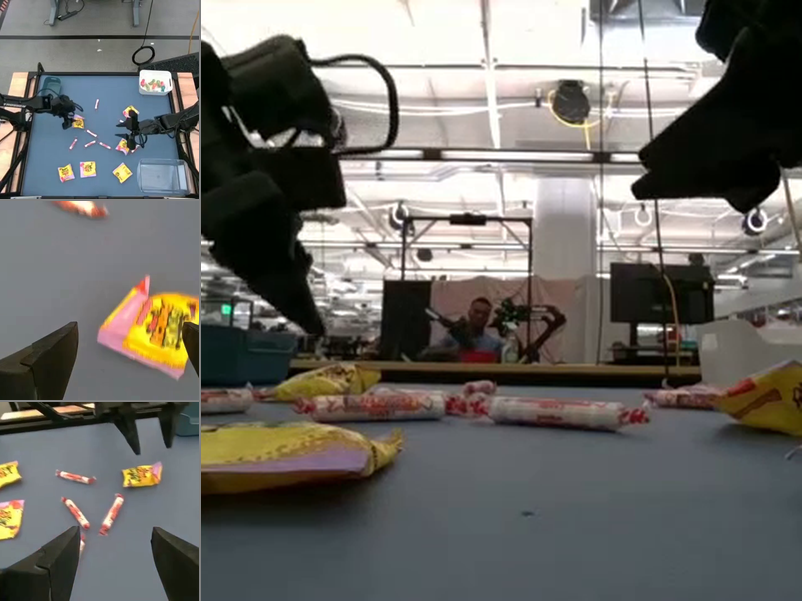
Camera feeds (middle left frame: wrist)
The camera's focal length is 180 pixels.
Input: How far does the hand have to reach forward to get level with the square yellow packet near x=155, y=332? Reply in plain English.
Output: The gripper's remaining advance to be level with the square yellow packet near x=155, y=332 is 2.9 cm.
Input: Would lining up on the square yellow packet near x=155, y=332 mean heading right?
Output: yes
